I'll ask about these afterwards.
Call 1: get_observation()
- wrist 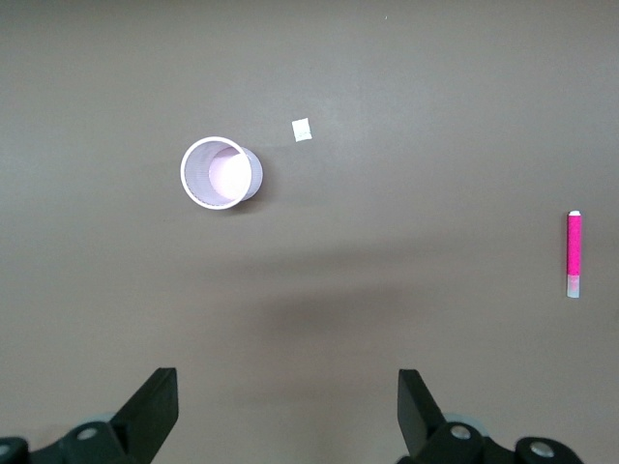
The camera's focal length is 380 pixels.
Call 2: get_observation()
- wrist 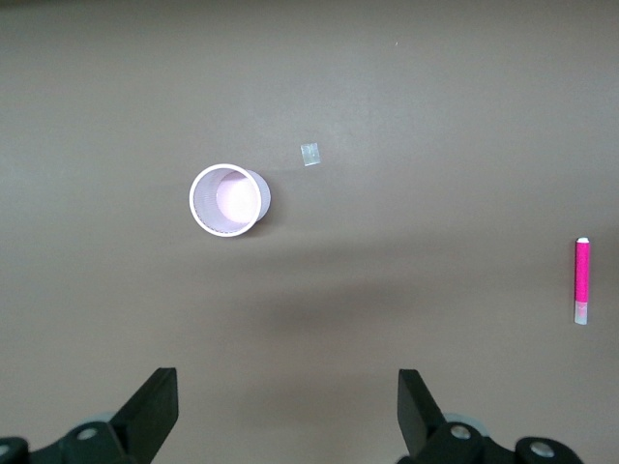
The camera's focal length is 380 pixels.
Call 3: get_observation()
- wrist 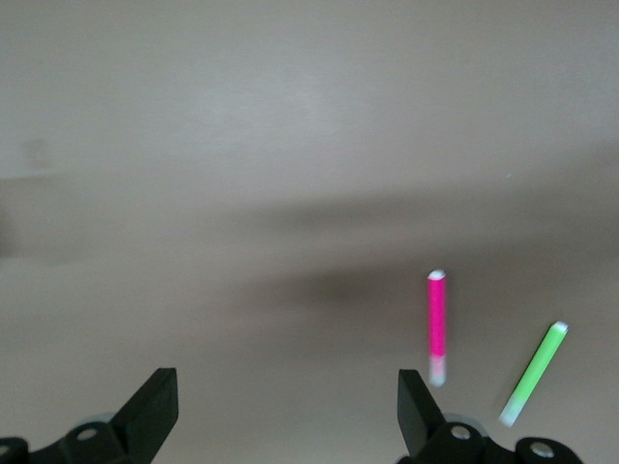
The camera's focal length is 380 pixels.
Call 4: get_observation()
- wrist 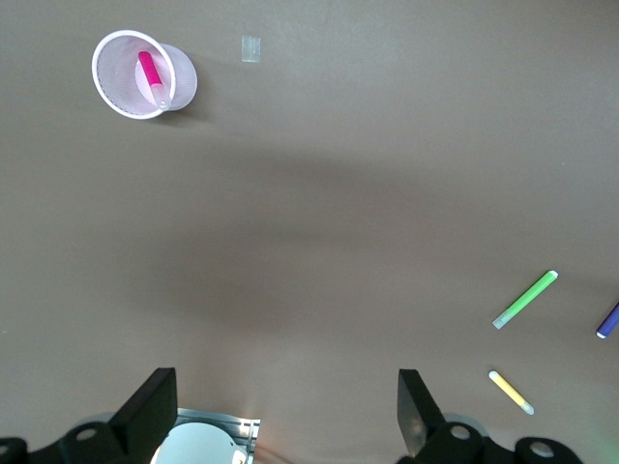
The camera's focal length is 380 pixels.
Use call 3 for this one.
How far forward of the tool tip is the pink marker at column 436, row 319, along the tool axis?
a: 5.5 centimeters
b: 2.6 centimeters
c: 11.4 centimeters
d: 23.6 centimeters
d
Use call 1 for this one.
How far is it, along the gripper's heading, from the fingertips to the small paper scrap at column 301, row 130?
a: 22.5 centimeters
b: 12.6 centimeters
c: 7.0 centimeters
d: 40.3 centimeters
d
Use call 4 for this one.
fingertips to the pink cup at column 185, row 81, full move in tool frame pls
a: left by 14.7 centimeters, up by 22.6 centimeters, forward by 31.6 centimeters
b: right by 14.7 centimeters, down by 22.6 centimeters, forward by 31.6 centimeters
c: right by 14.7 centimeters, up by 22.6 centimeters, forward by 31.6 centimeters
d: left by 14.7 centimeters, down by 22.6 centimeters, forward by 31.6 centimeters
a
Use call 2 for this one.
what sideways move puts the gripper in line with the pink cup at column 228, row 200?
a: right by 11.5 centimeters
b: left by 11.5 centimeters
b
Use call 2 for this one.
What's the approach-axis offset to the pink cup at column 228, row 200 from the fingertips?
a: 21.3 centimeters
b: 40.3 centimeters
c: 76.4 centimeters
b
